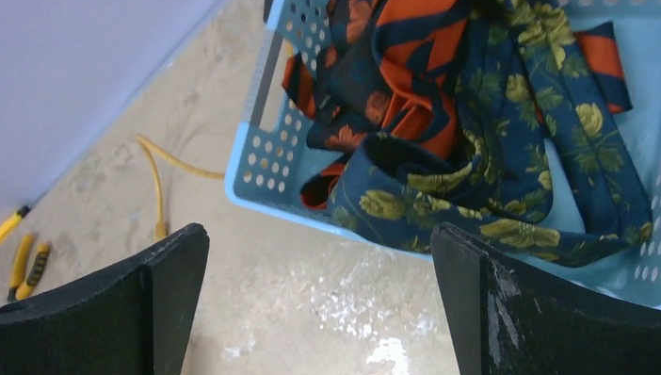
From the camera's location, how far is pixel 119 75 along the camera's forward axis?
0.52 meters

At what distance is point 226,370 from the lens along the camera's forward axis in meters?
0.39

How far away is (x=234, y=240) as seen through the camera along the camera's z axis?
1.362 ft

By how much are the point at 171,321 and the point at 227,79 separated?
15.27 inches

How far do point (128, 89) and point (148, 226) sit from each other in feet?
0.64

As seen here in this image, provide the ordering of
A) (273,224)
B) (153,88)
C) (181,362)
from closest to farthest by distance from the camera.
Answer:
(181,362) < (273,224) < (153,88)

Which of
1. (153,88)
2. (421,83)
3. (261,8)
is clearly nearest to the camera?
(421,83)

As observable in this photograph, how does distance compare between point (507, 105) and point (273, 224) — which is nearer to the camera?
point (507, 105)

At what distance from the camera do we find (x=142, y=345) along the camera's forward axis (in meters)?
0.10

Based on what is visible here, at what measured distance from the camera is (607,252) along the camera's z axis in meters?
0.23

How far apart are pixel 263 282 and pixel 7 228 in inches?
19.19

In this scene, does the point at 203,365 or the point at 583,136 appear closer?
the point at 583,136

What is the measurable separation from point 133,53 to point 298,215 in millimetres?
367

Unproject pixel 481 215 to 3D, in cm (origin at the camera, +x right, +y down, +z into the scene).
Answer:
(7.5, 1.4, 20.3)

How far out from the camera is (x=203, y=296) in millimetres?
420

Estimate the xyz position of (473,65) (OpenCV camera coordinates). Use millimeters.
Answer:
(107, -92, 308)

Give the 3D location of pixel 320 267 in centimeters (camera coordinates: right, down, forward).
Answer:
(-0.9, 7.1, 36.7)

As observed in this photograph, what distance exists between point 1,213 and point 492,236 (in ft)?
2.31

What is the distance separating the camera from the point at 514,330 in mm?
88

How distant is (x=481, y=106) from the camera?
0.976 ft

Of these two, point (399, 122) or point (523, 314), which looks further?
point (399, 122)

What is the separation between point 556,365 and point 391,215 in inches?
5.75

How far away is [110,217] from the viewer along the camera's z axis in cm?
50.8
